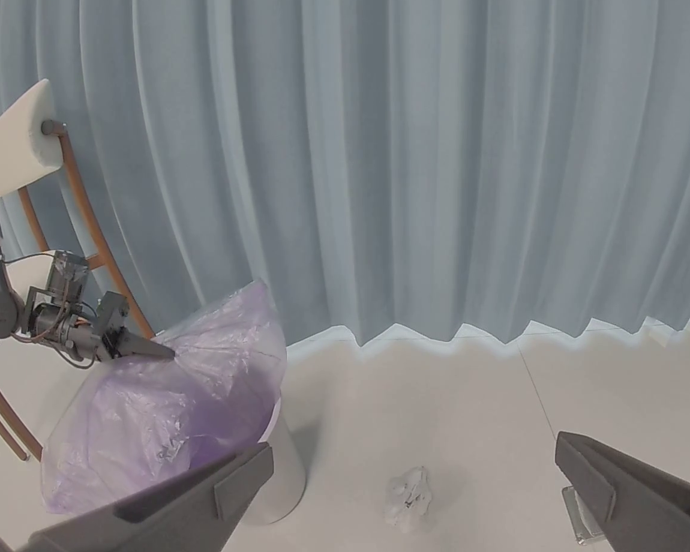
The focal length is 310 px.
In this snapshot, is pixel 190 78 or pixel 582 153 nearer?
pixel 582 153

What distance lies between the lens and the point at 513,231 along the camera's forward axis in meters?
0.591

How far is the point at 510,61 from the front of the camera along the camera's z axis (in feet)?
1.459

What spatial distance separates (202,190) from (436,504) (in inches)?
32.16

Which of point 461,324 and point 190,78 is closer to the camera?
point 190,78

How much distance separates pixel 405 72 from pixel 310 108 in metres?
0.202

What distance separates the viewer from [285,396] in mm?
734

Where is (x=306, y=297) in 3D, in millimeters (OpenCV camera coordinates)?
(-100, 56, 817)

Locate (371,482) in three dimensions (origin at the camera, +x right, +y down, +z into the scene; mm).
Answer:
(35, 388, 515)

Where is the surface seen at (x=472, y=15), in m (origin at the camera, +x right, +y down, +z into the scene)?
(0.189, -0.451, 0.406)

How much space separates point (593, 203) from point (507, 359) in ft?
1.448

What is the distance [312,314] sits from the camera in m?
0.843

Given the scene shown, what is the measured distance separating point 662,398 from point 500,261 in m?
0.550

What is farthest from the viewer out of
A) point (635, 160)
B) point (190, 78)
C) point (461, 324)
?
point (461, 324)

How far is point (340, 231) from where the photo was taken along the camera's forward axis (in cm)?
68.2

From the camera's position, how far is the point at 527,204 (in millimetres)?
543

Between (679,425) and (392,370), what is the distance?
72.8 cm

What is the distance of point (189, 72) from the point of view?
23.03 inches

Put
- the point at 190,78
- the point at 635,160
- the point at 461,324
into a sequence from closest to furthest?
the point at 635,160 → the point at 190,78 → the point at 461,324

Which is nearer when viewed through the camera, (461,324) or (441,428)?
(441,428)

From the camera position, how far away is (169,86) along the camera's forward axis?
0.580 m

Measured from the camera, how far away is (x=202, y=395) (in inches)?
13.69

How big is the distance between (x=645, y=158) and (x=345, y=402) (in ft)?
2.845
